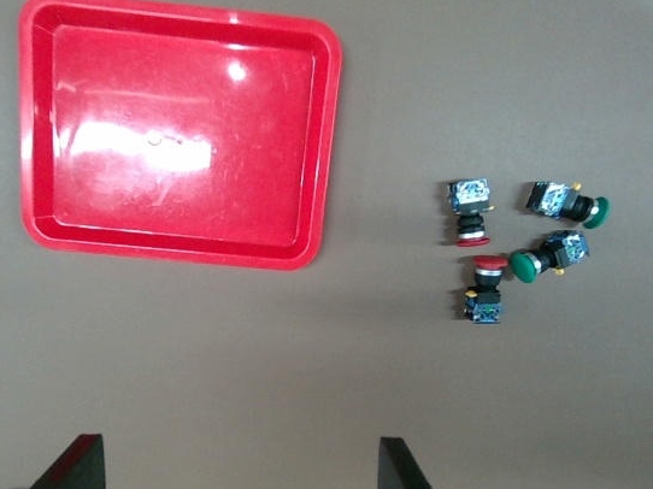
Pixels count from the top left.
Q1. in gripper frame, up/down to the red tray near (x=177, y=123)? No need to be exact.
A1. up: 21 cm

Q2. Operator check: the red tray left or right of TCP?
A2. left

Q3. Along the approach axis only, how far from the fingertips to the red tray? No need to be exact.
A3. about 38 cm

